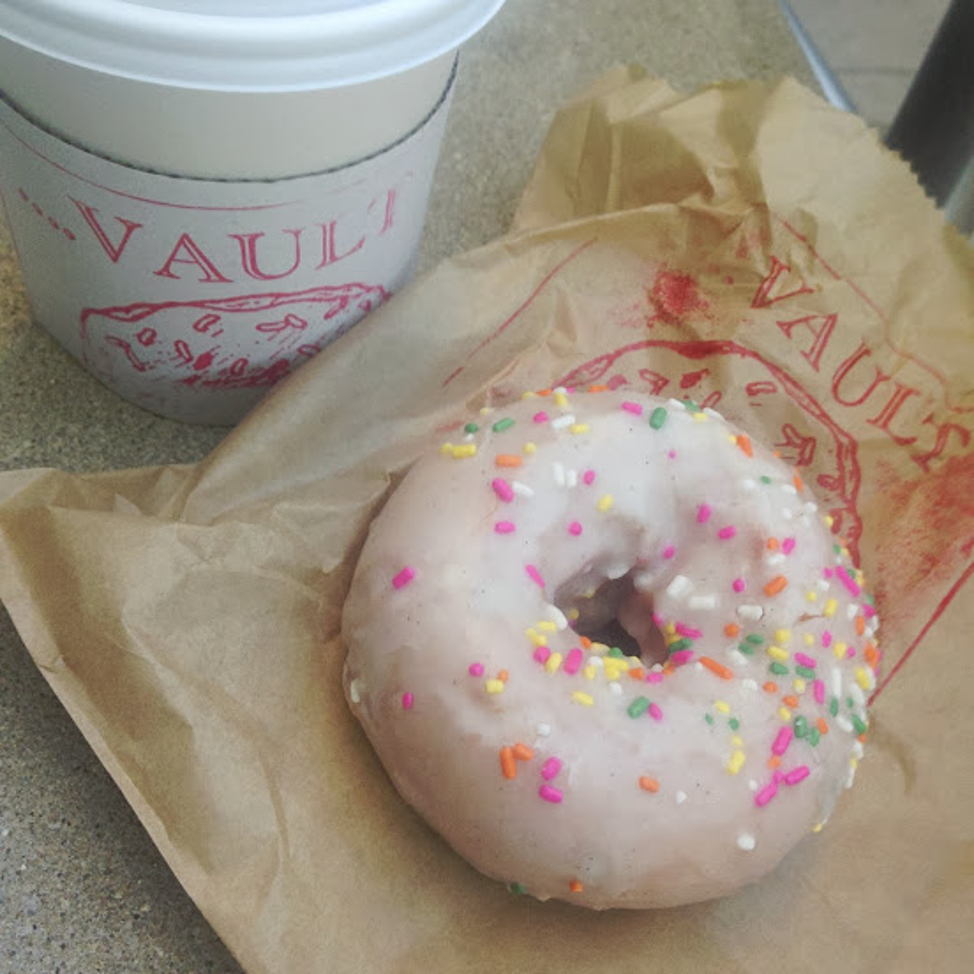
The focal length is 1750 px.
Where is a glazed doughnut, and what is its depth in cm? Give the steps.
Position in the image: (613, 648)
Endpoints: (396, 494), (830, 807)
Span in pixels = √((830 - 396)² + (807 - 494)²) = 535 px
True span ≈ 9.0 cm
Distance = focal length · true span / span in pixels = 1750 · 9.0 / 535 = 29.4 cm
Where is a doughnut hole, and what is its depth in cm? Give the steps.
Position in the image: (614, 616)
Endpoints: (565, 584), (666, 650)
Span in pixels = √((666 - 565)² + (650 - 584)²) = 121 px
True span ≈ 2.2 cm
Distance = focal length · true span / span in pixels = 1750 · 2.2 / 121 = 31.8 cm
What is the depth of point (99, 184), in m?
0.278
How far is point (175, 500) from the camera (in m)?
0.308
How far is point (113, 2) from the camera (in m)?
0.250
